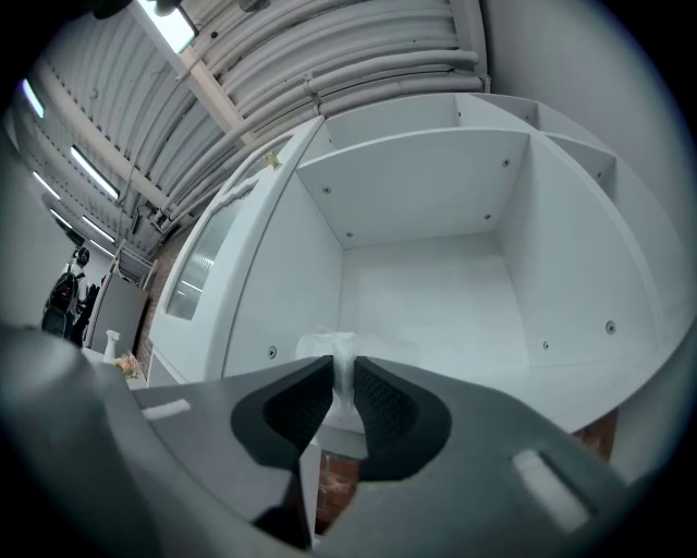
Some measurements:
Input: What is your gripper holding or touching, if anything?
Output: A translucent white, plastic-like item
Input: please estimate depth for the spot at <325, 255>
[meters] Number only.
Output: 0.322
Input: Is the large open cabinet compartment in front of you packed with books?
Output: No, there are no books in the compartment.
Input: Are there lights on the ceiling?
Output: Yes, several bright lights are on the ceiling.
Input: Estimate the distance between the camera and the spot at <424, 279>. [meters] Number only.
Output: 0.328
